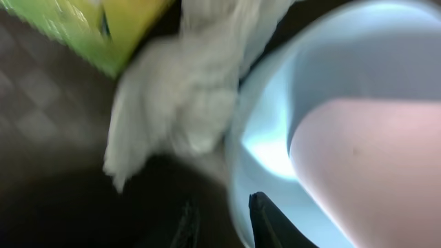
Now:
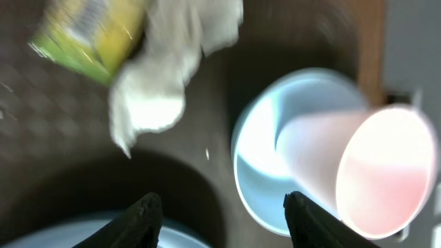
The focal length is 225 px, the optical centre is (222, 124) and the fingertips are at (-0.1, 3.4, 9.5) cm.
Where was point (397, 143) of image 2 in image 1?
out of view
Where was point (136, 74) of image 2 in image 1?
[169, 55]
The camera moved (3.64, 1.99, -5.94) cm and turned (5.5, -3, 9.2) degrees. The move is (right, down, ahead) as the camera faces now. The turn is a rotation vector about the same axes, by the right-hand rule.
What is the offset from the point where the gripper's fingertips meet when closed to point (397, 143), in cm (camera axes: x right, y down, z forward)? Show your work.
Same point in image 1: out of view, so can't triangulate
Estimated depth ≈ 13.6 cm
Right of the camera ≈ 10.8 cm
Down from the camera ≈ 1.2 cm
Offset = (right, down, depth) - fingertips = (10.8, 1.2, 13.6) - (-0.1, 3.4, 9.5) = (10.9, -2.2, 4.1) cm
Between the fingers? no
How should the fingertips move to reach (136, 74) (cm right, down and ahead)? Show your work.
Same point in image 1: (169, 55)
Lens distortion: small
Corrected for the turn = (169, 55) rotated by (-5.5, 3, -9.2) degrees = (174, 87)
Disparity in x = 174 - 136 = 38 px
Pixels from centre = 174 - 222 = -48 px
Depth = (focal length · move right - pixels from centre · move ahead) / disparity = (225 · 3.64 - (-48) · (-5.94)) / 38 = (819 - 285.12) / 38 = 533.88 / 38 = 14.0 cm
Right of the camera = (x - centre x) · depth / focal length = (136 - 222) · 14.0 / 225 = -5.4 cm
Down from the camera = (y - centre y) · depth / focal length = (74 - 124) · 14.0 / 225 = -3.1 cm
Offset = (right, down, depth) - fingertips = (-5.4, -3.1, 14.0) - (-0.1, 3.4, 9.5) = (-5.3, -6.5, 4.5) cm
Between the fingers? no
